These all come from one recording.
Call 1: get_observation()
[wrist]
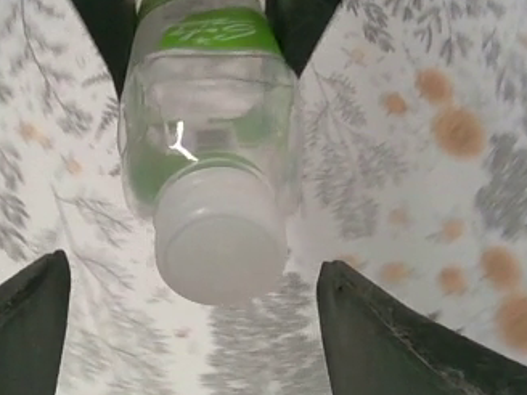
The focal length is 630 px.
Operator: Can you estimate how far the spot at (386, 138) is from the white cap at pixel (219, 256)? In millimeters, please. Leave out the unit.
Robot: 354
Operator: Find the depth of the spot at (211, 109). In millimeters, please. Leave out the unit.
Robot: 176
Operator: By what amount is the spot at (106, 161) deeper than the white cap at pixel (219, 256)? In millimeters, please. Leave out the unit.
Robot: 284
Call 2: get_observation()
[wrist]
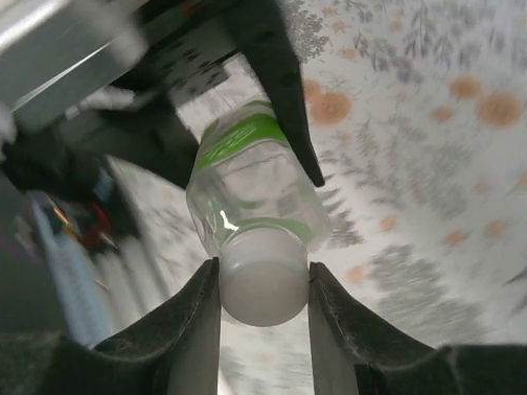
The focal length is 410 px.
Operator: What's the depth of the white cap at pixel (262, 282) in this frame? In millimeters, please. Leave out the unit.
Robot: 136
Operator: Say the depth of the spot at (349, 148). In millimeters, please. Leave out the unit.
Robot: 447
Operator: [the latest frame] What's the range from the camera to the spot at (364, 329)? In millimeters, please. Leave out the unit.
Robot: 83
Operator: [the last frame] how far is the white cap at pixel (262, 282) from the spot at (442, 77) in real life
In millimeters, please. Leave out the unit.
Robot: 397
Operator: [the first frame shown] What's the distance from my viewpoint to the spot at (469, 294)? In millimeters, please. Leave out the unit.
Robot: 460
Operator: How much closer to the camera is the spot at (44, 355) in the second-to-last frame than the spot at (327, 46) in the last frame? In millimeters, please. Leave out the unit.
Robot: 388
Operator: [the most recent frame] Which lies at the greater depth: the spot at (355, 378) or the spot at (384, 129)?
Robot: spot at (384, 129)
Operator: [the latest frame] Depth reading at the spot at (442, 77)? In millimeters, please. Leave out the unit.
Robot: 445
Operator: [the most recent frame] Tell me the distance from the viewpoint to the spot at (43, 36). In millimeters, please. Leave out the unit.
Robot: 99
